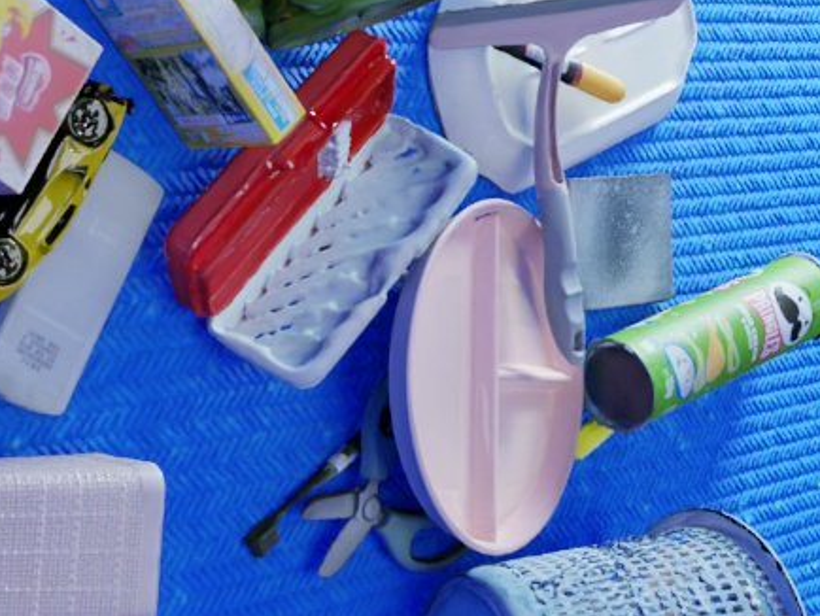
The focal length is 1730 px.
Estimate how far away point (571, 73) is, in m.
1.155
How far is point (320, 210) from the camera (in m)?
0.978
